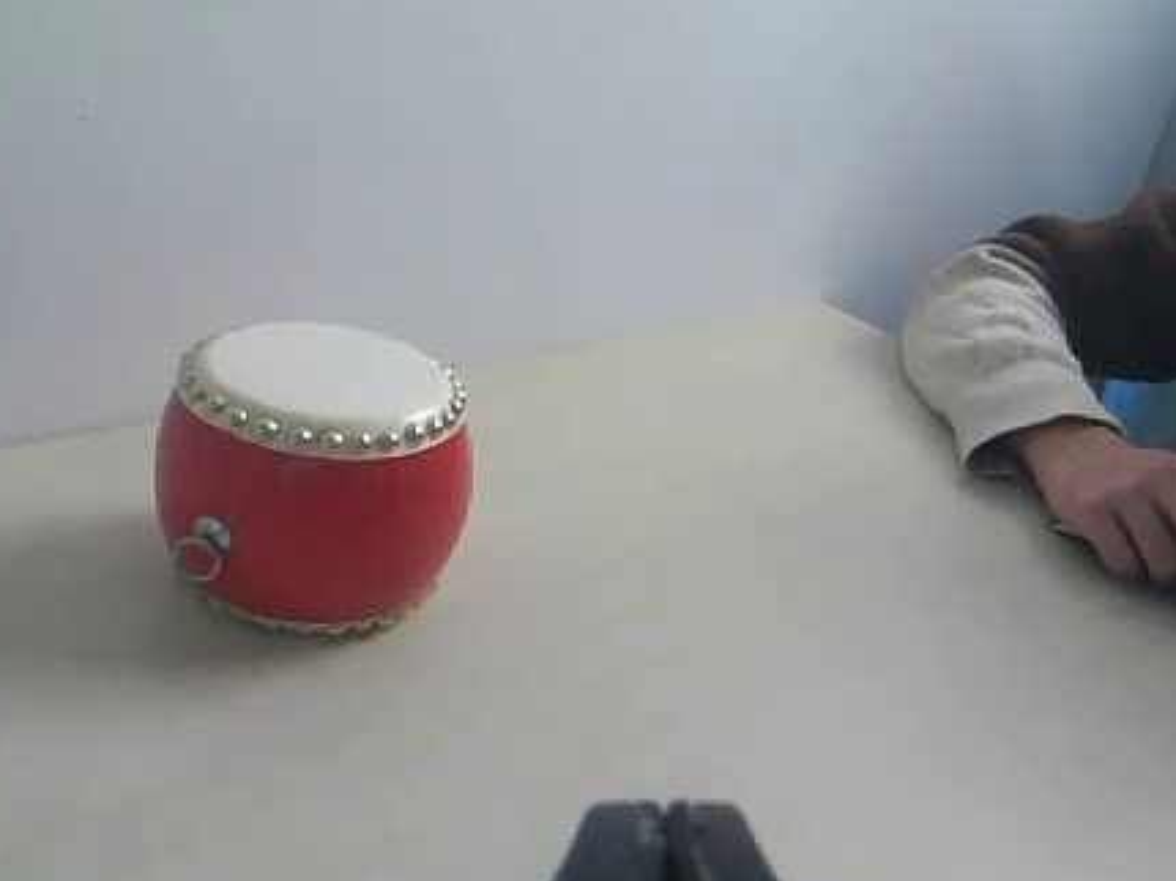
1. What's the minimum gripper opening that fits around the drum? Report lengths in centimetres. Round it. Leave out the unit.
13
